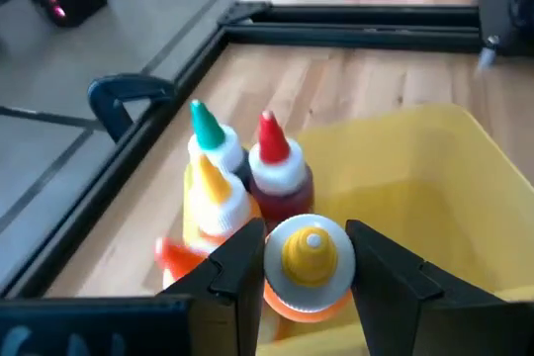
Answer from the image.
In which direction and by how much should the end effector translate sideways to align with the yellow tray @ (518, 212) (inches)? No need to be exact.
5 in to the right
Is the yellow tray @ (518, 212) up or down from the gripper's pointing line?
down
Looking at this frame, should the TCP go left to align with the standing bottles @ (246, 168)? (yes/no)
yes
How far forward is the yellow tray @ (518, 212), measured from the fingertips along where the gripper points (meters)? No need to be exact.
~0.07 m
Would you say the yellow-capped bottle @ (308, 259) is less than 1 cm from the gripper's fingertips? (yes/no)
no
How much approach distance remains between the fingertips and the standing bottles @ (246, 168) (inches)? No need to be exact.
~3 in
